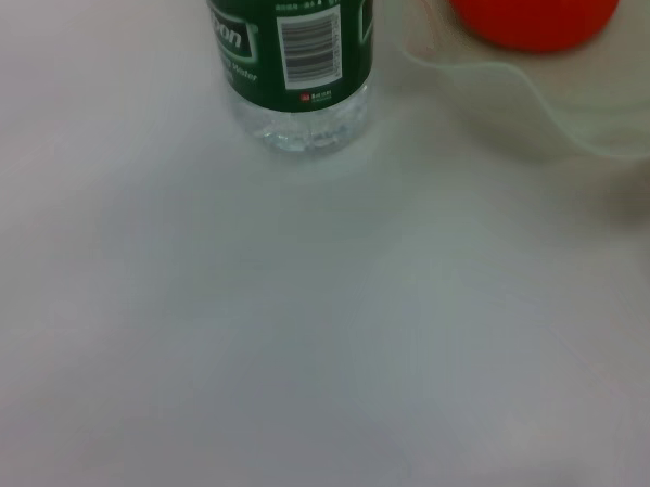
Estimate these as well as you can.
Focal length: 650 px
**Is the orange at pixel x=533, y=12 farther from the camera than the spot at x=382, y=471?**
yes

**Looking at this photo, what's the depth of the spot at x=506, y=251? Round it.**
roughly 25 centimetres

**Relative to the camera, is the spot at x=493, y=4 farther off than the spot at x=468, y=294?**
yes

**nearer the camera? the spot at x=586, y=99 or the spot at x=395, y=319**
the spot at x=395, y=319

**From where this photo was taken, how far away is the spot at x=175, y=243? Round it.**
roughly 25 centimetres

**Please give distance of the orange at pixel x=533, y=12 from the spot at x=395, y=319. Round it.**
roughly 14 centimetres

